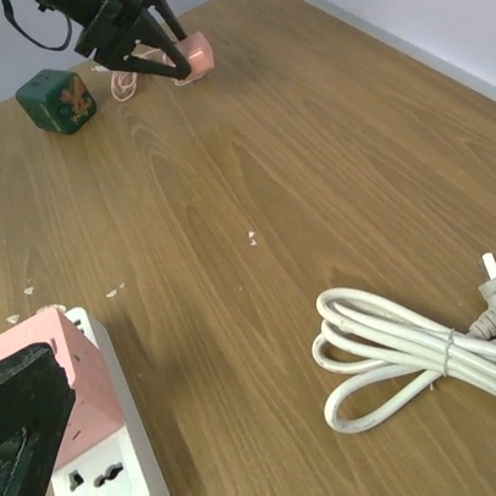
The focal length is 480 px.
(1) Which direction, right or left, takes the gripper closer to the pale pink plug at [95, 417]?
Solution: Left
(2) Quick check: is the hand left or right of the white plastic power strip at [120, 466] in the frame?
Solution: Right
